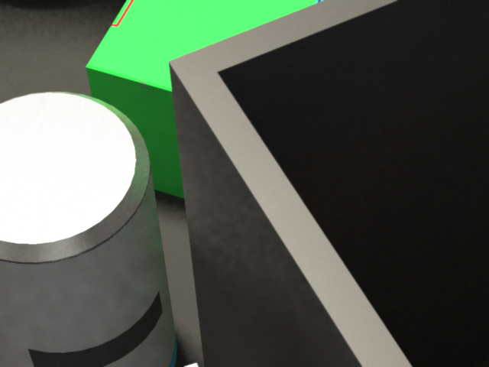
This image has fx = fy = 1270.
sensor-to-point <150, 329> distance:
17.2 in
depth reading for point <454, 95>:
13.1 in
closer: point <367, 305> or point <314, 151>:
point <367, 305>
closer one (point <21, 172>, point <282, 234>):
point <282, 234>
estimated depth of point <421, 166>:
13.8 in
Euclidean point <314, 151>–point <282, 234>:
2.8 in
